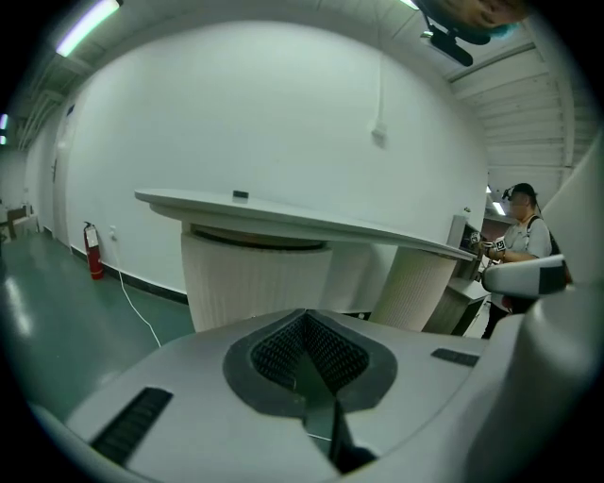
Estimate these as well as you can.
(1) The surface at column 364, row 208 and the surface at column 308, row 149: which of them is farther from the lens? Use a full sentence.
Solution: Between the surface at column 364, row 208 and the surface at column 308, row 149, the greater distance from the camera belongs to the surface at column 364, row 208.
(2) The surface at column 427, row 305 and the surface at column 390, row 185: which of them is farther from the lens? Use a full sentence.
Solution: Between the surface at column 427, row 305 and the surface at column 390, row 185, the greater distance from the camera belongs to the surface at column 390, row 185.
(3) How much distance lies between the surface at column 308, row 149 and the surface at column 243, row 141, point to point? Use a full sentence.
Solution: The actual distance between the surface at column 308, row 149 and the surface at column 243, row 141 is close to 32.8 cm.
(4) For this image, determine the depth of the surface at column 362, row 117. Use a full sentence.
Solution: In camera coordinates, the surface at column 362, row 117 has a depth of 63.7 cm.
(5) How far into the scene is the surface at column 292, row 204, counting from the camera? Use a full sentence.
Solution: The z-distance from the camera to the surface at column 292, row 204 is 70.8 cm.
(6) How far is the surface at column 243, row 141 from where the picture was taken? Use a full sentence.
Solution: The z-distance from the camera to the surface at column 243, row 141 is 58.7 cm.
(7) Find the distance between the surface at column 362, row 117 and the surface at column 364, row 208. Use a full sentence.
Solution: A straight line from the surface at column 362, row 117 to the surface at column 364, row 208 would be 54.6 cm long.
